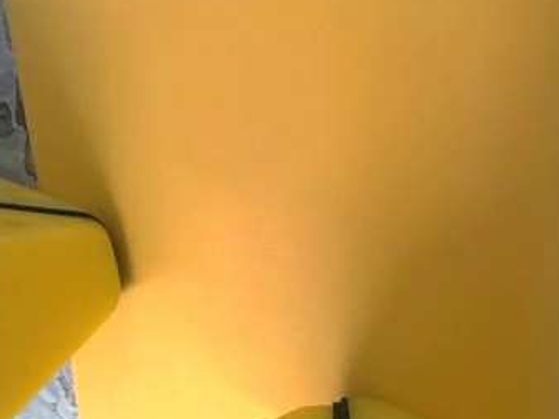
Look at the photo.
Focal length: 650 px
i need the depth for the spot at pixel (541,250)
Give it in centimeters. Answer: 7
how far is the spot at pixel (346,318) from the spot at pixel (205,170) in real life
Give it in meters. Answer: 0.03
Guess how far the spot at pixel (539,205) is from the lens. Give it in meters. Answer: 0.07
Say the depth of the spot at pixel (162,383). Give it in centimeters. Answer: 12
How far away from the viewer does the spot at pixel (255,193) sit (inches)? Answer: 4
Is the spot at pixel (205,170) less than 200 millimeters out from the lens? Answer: Yep
